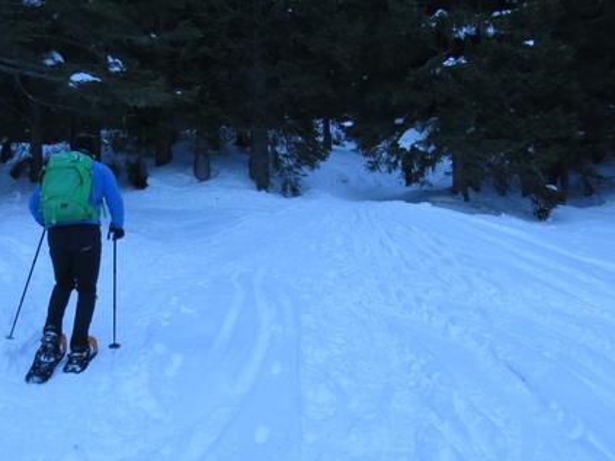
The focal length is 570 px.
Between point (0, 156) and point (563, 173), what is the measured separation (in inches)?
965

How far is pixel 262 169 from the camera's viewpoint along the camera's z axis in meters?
21.7

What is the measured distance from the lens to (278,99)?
68.2 feet

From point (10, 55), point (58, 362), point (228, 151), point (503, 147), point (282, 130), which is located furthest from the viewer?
point (228, 151)

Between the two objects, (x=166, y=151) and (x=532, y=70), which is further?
(x=166, y=151)

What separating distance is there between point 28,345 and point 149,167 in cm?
1933

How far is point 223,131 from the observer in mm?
21149

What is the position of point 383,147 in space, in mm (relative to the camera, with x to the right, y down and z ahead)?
(2696, -3020, 20797)

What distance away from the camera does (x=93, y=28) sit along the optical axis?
530 inches

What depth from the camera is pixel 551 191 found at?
19186 mm

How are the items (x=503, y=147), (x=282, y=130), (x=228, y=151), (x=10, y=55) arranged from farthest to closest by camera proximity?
(x=228, y=151)
(x=282, y=130)
(x=503, y=147)
(x=10, y=55)

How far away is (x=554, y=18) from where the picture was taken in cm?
1874

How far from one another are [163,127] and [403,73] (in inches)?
348

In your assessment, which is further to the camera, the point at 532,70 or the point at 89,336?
the point at 532,70

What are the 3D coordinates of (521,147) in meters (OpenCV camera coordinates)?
(6.74, -2.66, 18.68)

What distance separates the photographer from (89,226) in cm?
452

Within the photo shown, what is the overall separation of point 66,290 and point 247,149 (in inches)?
839

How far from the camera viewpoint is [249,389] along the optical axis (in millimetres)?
4192

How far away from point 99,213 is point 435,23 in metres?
16.6

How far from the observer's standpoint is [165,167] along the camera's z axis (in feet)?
75.6

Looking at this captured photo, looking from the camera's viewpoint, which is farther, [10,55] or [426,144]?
[426,144]

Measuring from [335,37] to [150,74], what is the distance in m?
8.77

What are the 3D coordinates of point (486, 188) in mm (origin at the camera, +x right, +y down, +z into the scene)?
(7537, -1825, 24916)
